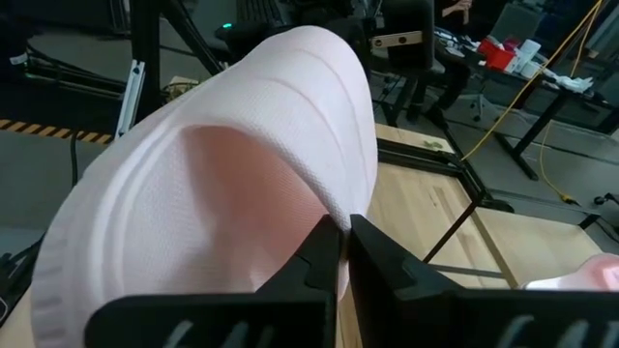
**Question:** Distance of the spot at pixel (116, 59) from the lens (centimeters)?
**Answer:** Maybe 239.8 centimeters.

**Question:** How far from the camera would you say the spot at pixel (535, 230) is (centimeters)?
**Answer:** Looks like 43.5 centimeters.

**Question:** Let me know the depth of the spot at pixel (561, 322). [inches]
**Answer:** The spot at pixel (561, 322) sits about 1.4 inches away.

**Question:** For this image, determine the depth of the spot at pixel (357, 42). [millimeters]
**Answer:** Roughly 278 millimeters from the viewpoint.

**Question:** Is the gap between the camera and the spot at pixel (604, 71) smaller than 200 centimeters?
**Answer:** no

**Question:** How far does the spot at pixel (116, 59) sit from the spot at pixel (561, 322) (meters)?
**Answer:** About 2.978 meters.

